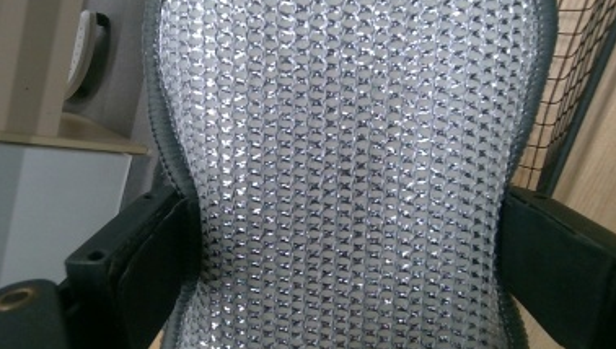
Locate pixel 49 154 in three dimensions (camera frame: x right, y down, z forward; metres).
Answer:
(-0.818, -0.064, 1.094)

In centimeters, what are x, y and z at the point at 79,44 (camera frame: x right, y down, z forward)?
(-91.4, -51.7, 139.0)

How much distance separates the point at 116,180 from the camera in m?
1.319

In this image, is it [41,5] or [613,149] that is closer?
[613,149]

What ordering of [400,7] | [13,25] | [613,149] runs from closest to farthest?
[400,7] < [613,149] < [13,25]

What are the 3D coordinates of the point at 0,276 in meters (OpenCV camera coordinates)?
(-1.012, 0.336, 1.127)

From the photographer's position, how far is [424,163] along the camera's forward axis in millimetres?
77

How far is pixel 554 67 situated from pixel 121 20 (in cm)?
163.4

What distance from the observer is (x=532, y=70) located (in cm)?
7.7

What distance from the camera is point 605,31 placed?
0.196 meters

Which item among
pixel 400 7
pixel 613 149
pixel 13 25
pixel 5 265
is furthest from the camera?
pixel 5 265

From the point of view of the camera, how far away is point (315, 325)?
8.0 cm

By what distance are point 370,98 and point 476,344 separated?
0.203 feet

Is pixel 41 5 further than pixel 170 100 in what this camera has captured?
Yes

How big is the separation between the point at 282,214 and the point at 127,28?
64.17 inches

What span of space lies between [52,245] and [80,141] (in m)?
0.389

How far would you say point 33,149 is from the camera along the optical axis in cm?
105.3

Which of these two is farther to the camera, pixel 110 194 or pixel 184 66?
pixel 110 194

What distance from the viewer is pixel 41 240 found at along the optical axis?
1.180 metres

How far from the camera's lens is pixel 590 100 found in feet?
0.650

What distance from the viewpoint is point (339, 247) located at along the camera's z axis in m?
0.079

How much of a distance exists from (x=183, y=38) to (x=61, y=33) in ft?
3.962

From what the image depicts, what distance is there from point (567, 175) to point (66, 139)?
133.9cm
